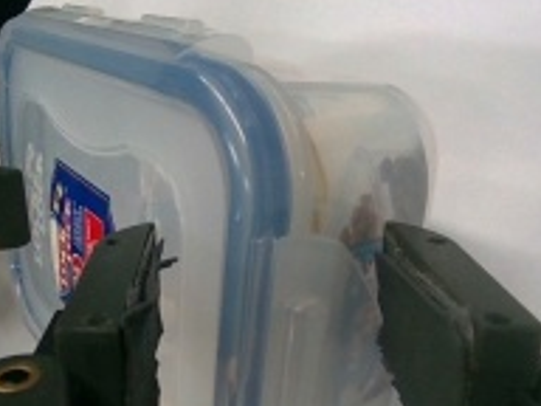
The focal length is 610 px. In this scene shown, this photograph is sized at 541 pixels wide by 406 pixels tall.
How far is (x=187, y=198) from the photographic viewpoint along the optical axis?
104 millimetres

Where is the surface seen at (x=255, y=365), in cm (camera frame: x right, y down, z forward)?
(-0.2, 2.5, 9.2)

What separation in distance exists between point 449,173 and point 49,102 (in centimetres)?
11.2

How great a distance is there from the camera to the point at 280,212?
88 mm

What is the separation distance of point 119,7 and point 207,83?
0.268 m

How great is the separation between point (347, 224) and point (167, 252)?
0.036 metres

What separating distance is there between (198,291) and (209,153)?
0.075ft

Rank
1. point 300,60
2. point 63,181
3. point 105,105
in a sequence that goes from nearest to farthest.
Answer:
point 105,105 < point 63,181 < point 300,60

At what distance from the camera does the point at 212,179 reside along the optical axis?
3.72 inches

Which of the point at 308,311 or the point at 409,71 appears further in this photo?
the point at 409,71

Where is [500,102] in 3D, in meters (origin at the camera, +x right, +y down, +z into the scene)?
(0.058, -0.025, 0.164)

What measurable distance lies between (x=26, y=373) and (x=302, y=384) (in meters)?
0.049

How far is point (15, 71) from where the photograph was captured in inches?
7.29

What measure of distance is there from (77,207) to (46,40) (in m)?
0.047

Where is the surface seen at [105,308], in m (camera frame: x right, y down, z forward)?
(-0.020, 0.013, 0.074)

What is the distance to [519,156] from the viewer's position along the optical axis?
0.154 meters

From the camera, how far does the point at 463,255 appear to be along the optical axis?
0.304 feet

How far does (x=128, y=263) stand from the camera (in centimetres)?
8.6

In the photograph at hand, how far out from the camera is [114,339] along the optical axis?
0.228 ft

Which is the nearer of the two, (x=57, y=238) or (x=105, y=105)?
(x=105, y=105)

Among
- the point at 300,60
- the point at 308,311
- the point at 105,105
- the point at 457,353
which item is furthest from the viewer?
the point at 300,60

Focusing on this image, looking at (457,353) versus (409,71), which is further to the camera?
(409,71)

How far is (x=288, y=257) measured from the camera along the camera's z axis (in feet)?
0.293
